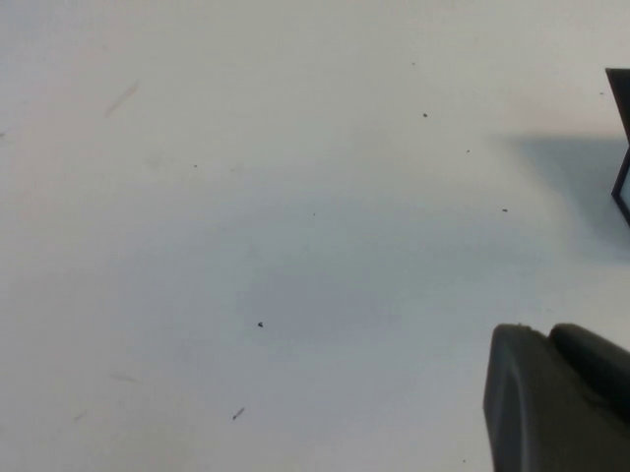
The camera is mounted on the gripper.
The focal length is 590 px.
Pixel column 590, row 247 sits 0.33 m from the camera.
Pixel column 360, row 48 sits 0.54 m from the camera.
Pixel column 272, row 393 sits 0.26 m from the camera.
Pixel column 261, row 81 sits 0.50 m from the camera.
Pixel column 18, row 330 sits 0.30 m from the camera.
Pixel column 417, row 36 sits 0.55 m from the camera.
